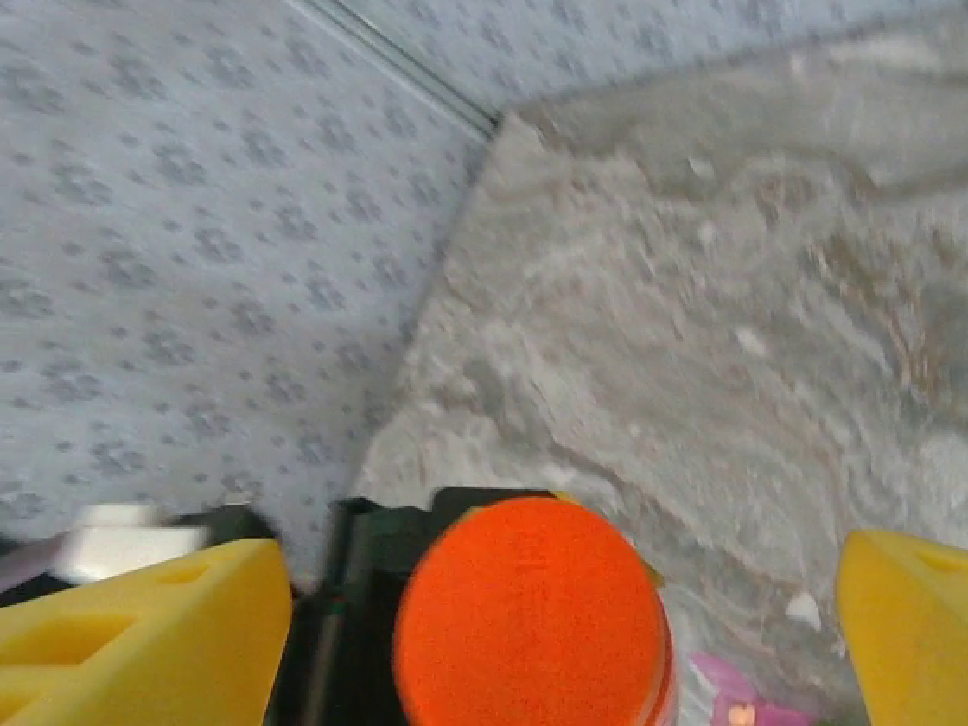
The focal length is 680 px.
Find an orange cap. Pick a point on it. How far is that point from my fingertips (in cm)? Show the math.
Where the fingertips would meet: at (563, 567), depth ≈ 9.3 cm
Orange cap: at (531, 617), depth ≈ 12.5 cm
Ahead = object depth - fingertip depth = 12.5 - 9.3 = 3.2 cm
Right of the fingertips ≈ -0.6 cm
Down from the fingertips ≈ 2.1 cm
Total distance = √(ahead² + right² + down²) = √(3.2² + (-0.6)² + 2.1²) = 3.9 cm
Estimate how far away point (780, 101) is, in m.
0.558
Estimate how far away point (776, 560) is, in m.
0.416
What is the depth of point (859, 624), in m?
0.088
